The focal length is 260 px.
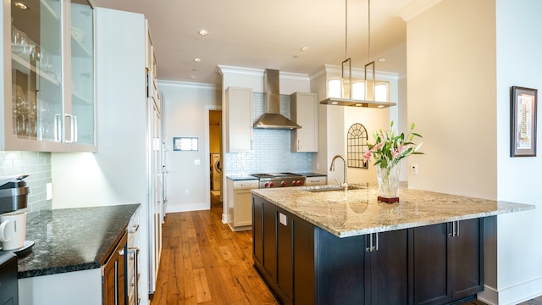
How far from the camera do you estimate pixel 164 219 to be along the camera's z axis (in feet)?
16.4

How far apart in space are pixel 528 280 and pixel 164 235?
436 centimetres

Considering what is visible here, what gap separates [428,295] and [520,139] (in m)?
1.54

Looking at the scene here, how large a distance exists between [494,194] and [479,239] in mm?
393

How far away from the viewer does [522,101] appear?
2230 mm

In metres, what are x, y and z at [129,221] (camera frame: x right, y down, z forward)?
(-0.88, 0.43, 1.61)

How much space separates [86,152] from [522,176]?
356 centimetres

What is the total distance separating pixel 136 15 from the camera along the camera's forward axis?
6.67ft

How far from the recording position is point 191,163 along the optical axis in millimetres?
5684

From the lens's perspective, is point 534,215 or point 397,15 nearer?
point 534,215

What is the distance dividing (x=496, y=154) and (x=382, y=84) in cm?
110

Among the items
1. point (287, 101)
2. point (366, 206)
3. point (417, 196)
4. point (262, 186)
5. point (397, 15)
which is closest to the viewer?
point (366, 206)

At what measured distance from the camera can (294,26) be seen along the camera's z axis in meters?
3.16

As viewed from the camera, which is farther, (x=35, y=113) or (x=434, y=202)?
(x=434, y=202)

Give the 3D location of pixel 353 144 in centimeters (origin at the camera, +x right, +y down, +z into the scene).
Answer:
(186, -18, 587)

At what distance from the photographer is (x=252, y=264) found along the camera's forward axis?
304 centimetres

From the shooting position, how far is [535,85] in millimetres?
2352

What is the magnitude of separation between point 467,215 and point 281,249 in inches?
53.6

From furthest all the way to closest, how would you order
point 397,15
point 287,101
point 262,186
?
point 287,101 > point 262,186 > point 397,15

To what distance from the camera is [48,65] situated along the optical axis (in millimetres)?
1329

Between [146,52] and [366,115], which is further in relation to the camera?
[366,115]

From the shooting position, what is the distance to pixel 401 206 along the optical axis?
6.62 feet

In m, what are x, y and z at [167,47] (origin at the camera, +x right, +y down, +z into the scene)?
(-1.49, -1.50, 3.73)
